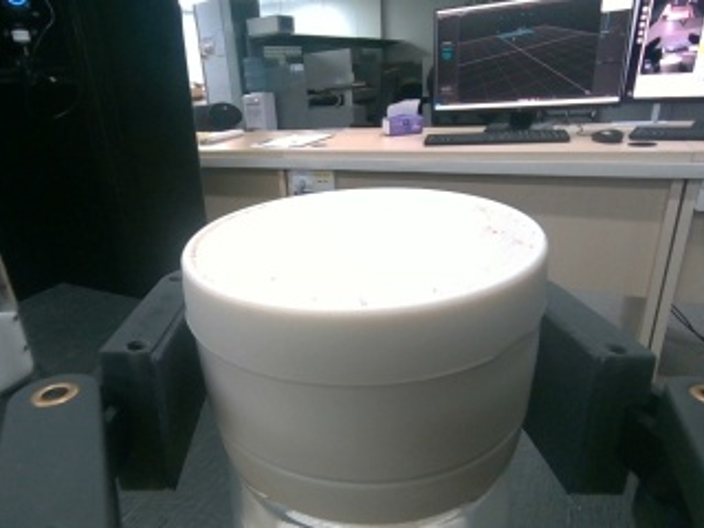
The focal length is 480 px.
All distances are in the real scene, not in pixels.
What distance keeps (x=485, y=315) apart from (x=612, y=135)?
157.5cm

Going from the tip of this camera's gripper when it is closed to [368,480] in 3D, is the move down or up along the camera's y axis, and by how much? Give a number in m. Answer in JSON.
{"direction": "down", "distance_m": 0.022}

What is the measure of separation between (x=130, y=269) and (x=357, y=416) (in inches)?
59.84

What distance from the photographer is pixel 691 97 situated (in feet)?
4.74

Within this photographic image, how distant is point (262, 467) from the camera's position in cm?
7.2

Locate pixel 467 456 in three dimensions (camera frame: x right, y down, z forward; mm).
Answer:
(16, 28, 70)

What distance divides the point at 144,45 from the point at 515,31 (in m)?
1.13

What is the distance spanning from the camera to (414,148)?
1.55 metres

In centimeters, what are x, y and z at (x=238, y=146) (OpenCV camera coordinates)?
(-44.4, -45.9, 183.4)

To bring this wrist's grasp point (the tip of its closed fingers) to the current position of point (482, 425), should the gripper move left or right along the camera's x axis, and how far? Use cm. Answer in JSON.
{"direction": "right", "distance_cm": 2.0}

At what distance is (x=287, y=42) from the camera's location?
4.24m

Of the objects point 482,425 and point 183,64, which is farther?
point 183,64

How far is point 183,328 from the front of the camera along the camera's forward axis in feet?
0.26

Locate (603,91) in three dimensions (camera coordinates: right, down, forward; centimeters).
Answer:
(75.9, -52.4, 152.6)

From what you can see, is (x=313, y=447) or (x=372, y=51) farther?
(x=372, y=51)

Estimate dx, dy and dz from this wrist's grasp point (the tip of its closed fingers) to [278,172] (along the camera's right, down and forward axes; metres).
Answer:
(-0.271, -0.343, 1.629)

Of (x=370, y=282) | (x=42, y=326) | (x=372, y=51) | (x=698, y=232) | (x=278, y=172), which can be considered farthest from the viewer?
(x=372, y=51)

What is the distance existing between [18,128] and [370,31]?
4.39 metres

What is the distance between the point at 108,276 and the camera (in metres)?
1.43

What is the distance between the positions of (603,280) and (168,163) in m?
1.31

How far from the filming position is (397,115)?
1803 millimetres

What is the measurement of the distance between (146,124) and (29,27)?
0.37m

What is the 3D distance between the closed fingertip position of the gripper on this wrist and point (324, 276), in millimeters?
47

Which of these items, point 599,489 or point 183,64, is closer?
point 599,489

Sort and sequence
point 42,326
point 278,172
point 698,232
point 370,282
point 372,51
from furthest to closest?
1. point 372,51
2. point 278,172
3. point 698,232
4. point 42,326
5. point 370,282

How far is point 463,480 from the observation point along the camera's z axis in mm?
72

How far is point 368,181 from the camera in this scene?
63.50 inches
